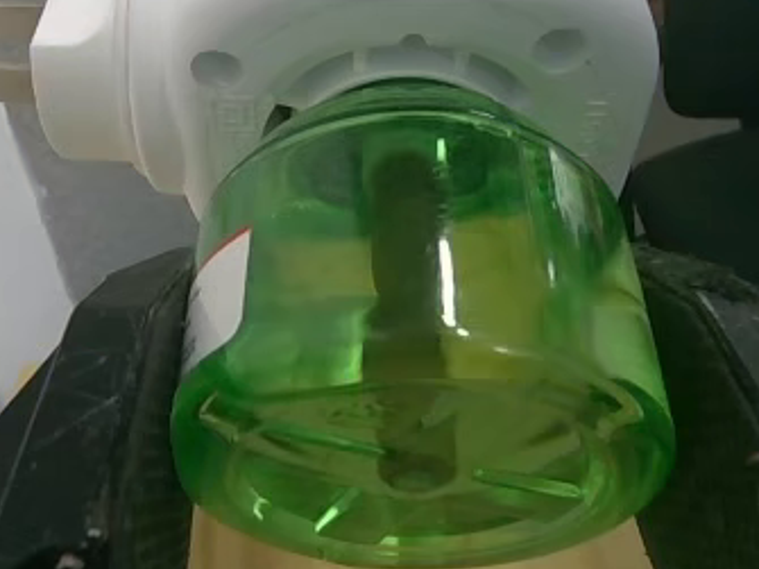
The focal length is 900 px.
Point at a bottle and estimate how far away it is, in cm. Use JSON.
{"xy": [424, 384], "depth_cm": 6.4}
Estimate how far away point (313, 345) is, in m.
0.067
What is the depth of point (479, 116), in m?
0.078
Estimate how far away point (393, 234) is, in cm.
7.0
